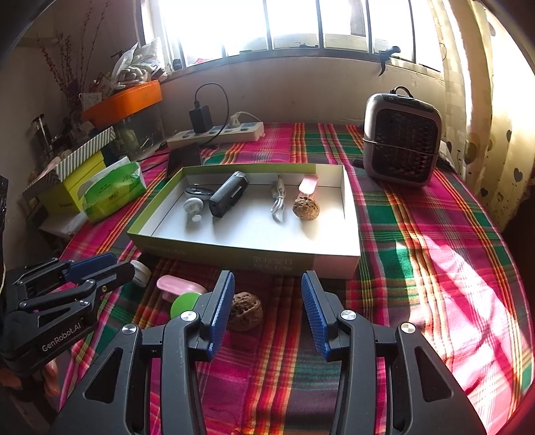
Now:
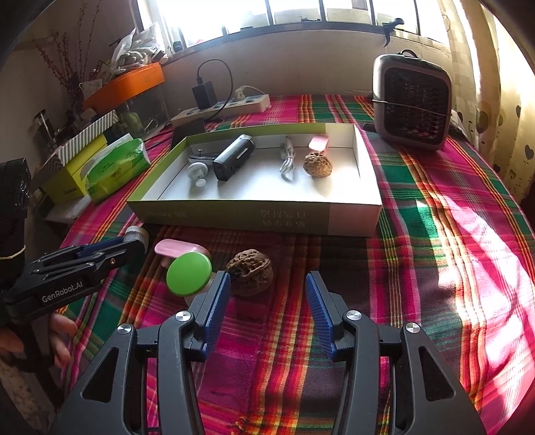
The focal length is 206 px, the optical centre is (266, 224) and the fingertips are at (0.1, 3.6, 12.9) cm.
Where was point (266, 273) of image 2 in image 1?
[257, 313]
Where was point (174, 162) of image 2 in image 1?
[171, 193]
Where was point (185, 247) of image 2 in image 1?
[184, 285]
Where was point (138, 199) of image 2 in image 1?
[137, 232]
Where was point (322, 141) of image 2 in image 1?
[312, 183]
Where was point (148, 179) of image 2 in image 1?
[146, 211]
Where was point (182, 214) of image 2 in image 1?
[180, 252]
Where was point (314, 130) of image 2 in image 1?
[304, 170]
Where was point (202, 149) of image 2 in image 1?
[198, 182]
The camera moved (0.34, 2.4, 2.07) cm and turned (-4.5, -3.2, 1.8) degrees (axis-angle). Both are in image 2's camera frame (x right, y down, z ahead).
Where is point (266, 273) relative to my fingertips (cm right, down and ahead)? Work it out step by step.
Match in image 1: (257, 313)
Lens distortion: too large to triangulate
Estimated depth ≈ 12.8 cm
Right of the camera = (x − centre x) × depth / focal length = (266 − 266) × 12.8 / 206 = 0.0 cm
Down from the camera = (y − centre y) × depth / focal length = (273 − 224) × 12.8 / 206 = 3.0 cm
From the fingertips = (right, down, depth) − fingertips = (0.0, 3.0, 12.8) − (0.1, 3.6, 12.9) = (-0.1, -0.6, -0.1) cm
Would closing now pinch that exact spot? yes
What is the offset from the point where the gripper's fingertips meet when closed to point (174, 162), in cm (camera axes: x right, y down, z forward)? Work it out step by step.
Match in image 1: (171, 193)
Lens distortion: too large to triangulate
Estimated depth ≈ 26.2 cm
Right of the camera ≈ -12.9 cm
Down from the camera ≈ -8.8 cm
From the fingertips = (right, down, depth) − fingertips = (-12.9, -8.8, 26.2) − (0.1, 3.6, 12.9) = (-13.0, -12.4, 13.3) cm
Would closing now pinch that exact spot? no
